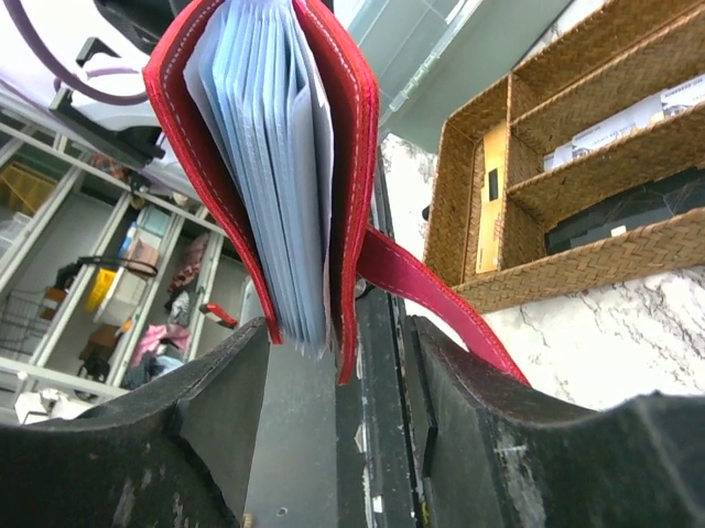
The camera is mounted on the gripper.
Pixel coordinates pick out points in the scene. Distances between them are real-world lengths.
| pixel (x=205, y=165) → pixel (x=436, y=494) length | 89 mm. |
| pixel (x=323, y=180) / pixel (x=24, y=177) distance | 3022 mm. |
| depth of pixel (x=24, y=177) | 2417 mm. |
| true distance pixel (x=568, y=178) to pixel (x=282, y=112) | 339 mm. |
| range delta pixel (x=568, y=178) minus pixel (x=205, y=165) | 258 mm. |
| camera range to pixel (x=282, y=112) | 84 mm. |
